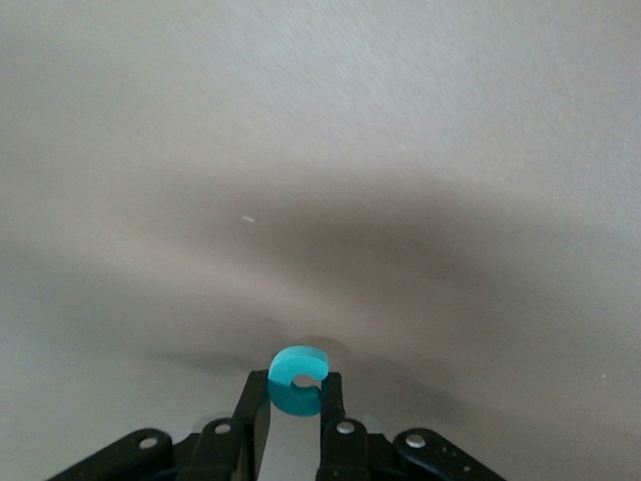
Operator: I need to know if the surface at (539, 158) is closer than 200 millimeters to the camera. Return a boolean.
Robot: true
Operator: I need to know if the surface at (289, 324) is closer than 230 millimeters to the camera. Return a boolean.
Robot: true
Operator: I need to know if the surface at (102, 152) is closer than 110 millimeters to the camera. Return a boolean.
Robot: false
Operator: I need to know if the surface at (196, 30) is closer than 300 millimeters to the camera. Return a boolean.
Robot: true
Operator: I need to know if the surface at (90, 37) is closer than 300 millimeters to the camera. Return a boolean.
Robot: true
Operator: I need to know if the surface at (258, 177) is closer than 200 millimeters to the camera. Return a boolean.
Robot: true
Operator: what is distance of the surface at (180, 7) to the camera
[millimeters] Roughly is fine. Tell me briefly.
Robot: 148 millimeters from the camera.
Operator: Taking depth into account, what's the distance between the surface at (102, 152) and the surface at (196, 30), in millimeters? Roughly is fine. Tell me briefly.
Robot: That's roughly 61 millimeters.
